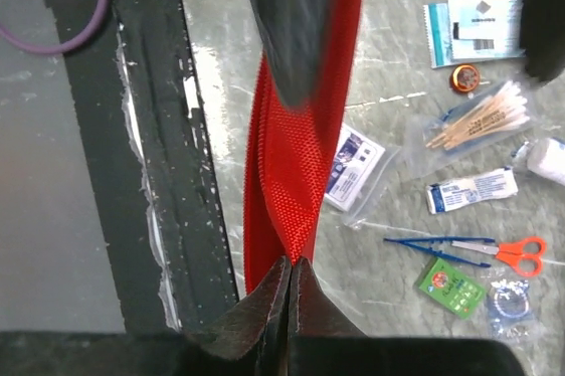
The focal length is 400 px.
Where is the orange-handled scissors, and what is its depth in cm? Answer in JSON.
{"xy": [513, 253], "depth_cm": 38.4}
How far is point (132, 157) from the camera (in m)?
0.379
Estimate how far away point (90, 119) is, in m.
0.376
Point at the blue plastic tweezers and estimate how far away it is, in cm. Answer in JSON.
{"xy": [410, 242], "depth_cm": 38.8}
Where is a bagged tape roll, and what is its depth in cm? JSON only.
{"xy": [553, 160], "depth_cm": 35.2}
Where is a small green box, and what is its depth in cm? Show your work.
Location: (447, 286)
Edge pixels: (425, 270), (476, 305)
Apparent span = sqrt((476 - 425)^2 + (305 - 270)^2) = 62 px
Physical span ≈ 6.1 cm
Distance from the camera = focal length * physical span / apparent span = 400 * 6.1 / 62 = 39.4 cm
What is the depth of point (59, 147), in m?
0.380
